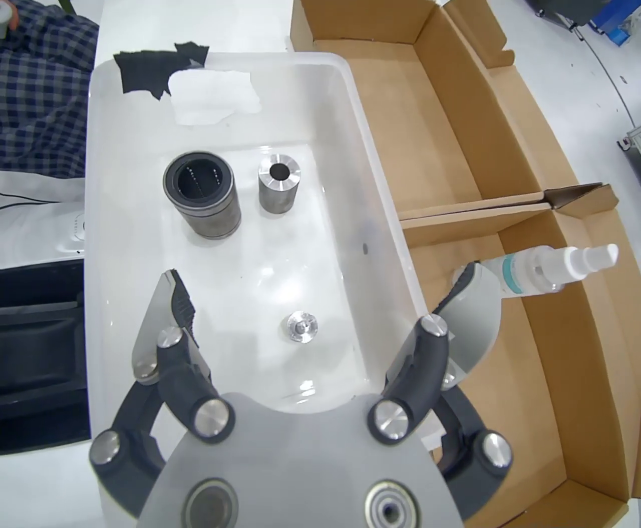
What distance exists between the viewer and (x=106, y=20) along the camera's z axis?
29.1 centimetres

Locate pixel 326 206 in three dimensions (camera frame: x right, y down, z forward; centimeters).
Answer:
(1.8, -5.4, 26.7)

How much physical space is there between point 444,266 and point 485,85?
235mm

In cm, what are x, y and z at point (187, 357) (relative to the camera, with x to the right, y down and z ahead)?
(-4.0, 3.4, 7.8)

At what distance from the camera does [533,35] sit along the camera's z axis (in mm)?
1851

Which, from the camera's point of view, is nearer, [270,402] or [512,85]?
[270,402]

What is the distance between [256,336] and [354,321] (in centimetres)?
9.6

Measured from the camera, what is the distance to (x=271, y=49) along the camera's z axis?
1.046 ft

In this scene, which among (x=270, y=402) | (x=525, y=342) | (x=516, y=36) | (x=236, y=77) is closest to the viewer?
(x=236, y=77)

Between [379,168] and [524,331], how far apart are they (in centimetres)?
27.6

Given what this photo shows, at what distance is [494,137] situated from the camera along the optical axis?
28.0 cm

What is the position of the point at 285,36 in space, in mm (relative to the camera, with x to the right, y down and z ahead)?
(-34, -315, 330)

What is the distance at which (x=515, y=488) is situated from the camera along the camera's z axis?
221 mm

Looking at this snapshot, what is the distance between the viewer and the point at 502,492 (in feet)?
0.718

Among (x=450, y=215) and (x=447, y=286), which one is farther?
(x=447, y=286)

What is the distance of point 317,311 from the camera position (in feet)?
0.782

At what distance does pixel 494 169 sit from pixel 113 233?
0.397 metres

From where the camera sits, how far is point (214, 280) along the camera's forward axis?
0.753ft

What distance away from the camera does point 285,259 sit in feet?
0.808

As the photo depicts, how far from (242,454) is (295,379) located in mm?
183

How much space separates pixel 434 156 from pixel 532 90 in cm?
216.2

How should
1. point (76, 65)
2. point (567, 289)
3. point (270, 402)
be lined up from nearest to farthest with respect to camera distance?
point (270, 402), point (567, 289), point (76, 65)

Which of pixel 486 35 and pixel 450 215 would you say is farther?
pixel 486 35
